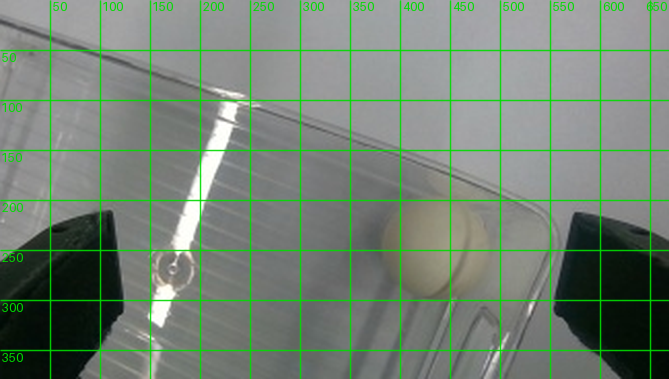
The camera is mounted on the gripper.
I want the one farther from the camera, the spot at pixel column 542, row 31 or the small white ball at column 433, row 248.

the spot at pixel column 542, row 31

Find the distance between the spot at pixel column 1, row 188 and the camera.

232 mm

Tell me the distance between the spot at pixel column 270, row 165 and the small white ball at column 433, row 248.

89 mm

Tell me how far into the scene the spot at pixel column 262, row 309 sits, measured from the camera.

215 mm

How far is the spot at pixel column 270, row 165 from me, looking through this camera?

216 mm

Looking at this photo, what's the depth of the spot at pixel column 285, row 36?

216 mm

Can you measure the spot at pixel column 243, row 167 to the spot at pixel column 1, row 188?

141 mm

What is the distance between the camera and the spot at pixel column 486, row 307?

207 mm

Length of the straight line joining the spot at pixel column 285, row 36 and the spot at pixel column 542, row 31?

115 mm

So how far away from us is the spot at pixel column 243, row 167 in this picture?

217 mm

